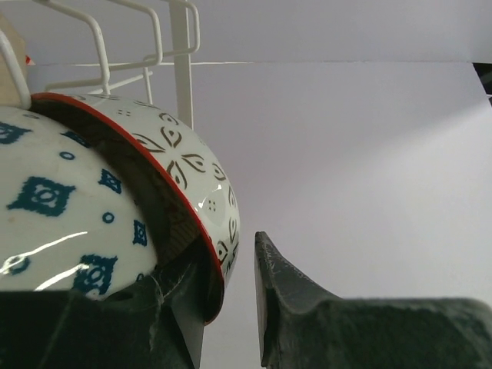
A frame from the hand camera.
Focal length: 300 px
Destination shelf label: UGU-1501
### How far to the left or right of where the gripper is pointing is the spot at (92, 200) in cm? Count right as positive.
-3.1

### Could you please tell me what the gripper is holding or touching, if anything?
The gripper's fingers are positioned around the edge of a patterned white bowl with a red rim, though firm contact isn't clear.

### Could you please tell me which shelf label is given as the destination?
UGU-1501

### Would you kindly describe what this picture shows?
Dark gripper fingers reach toward patterned white dishes beside a white wire rack, with a plain pale grey surface behind them.

